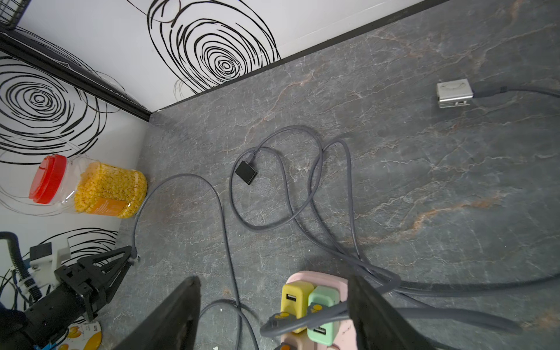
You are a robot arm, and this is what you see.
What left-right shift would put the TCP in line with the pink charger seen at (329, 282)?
From here, 6.7 cm right.

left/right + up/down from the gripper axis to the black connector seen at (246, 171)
Move 5.8 cm left and 7.7 cm down.

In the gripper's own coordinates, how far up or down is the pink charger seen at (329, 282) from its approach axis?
The gripper should go 13.0 cm down.

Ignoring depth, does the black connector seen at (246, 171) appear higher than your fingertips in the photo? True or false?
True.

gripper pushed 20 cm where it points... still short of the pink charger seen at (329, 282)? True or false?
False

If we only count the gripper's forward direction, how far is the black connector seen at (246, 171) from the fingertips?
27.8 cm or so.

